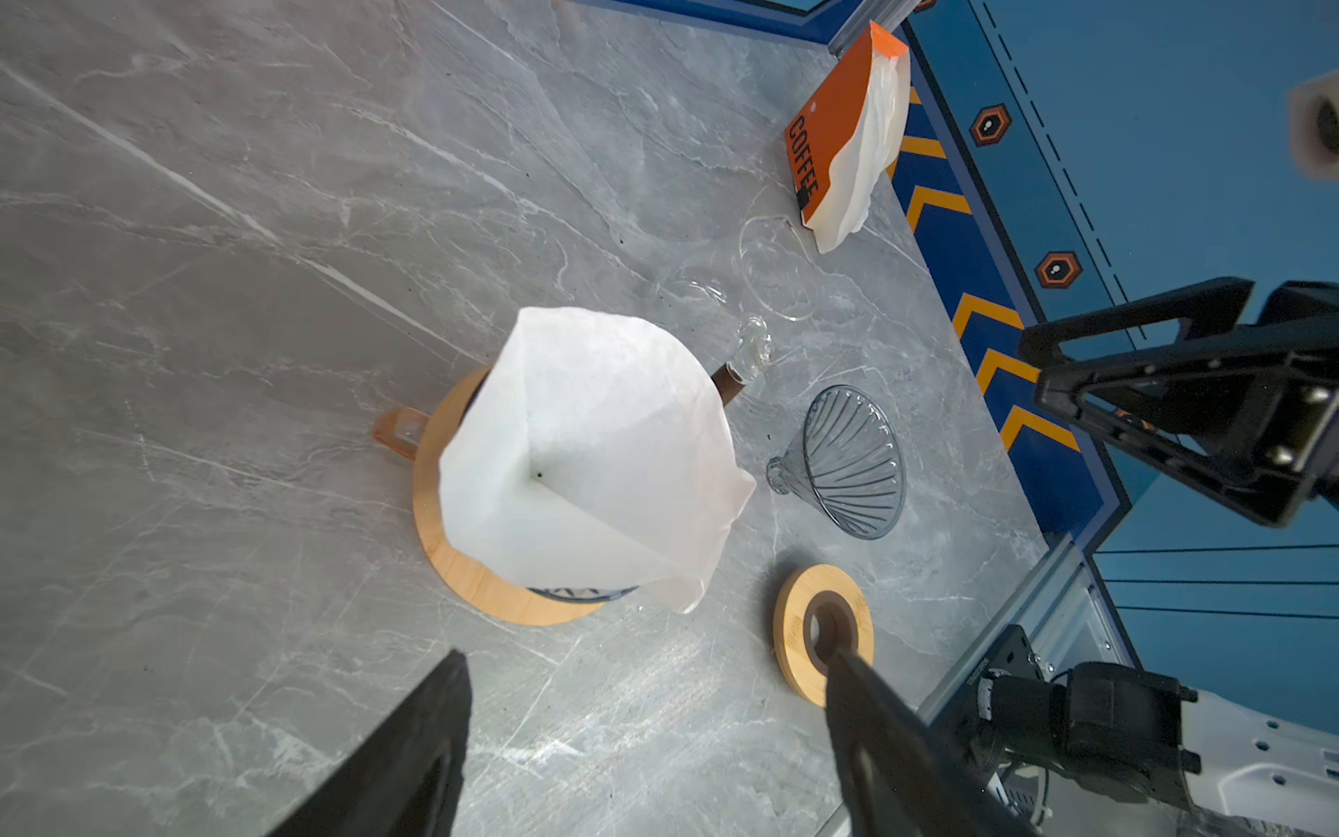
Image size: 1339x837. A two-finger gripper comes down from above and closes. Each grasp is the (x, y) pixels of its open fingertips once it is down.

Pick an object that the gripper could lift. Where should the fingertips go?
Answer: [[786, 558], [833, 653]]

